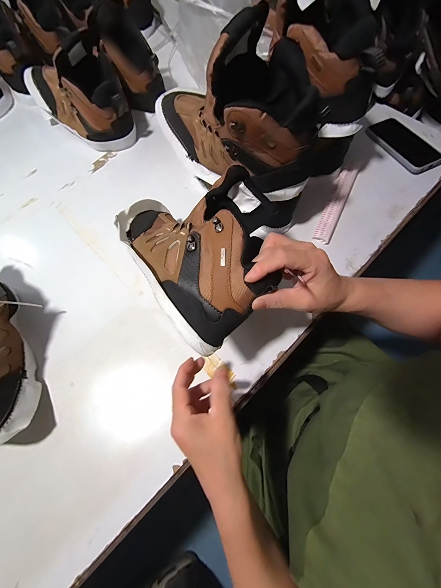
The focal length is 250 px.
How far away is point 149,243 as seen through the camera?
1.083 feet

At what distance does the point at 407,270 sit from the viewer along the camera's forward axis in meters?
1.89

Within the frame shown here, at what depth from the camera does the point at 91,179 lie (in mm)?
553

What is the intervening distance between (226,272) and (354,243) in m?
0.33

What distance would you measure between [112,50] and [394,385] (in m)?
0.74

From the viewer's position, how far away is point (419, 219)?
5.603 ft

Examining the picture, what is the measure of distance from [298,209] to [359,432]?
0.38 metres

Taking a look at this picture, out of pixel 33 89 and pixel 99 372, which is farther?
pixel 33 89

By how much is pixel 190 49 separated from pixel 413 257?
6.464ft

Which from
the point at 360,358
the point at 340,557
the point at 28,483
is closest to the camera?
the point at 340,557

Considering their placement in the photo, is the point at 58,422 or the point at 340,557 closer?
the point at 340,557

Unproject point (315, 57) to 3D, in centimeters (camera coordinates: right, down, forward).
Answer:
(13.1, -32.6, 34.5)

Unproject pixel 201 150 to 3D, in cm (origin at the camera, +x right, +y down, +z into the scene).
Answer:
(-3.1, -22.8, 39.8)

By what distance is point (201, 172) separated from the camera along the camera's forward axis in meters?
0.43

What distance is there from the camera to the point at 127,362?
0.42m

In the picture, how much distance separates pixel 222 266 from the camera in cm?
25.7

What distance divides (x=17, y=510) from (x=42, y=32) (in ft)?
3.09

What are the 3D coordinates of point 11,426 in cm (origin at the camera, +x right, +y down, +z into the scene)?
(-26.4, 16.7, 31.6)

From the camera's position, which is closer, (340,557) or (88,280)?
(340,557)

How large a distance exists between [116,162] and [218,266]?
1.550ft

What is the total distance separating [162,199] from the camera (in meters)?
0.54

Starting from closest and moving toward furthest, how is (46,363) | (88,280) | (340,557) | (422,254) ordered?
(340,557) < (46,363) < (88,280) < (422,254)

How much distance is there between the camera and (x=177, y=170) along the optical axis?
0.55 meters
